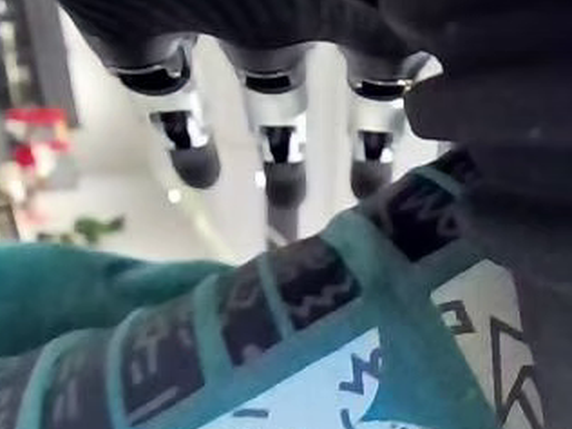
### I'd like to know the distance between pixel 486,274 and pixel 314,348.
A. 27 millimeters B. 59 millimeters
A

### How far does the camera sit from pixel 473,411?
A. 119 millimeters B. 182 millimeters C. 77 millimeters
C

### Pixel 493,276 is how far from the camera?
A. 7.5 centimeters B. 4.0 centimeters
A

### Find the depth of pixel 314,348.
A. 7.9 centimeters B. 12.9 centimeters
A

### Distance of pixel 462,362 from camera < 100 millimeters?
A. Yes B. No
A

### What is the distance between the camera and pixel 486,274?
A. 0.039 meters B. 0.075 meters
B

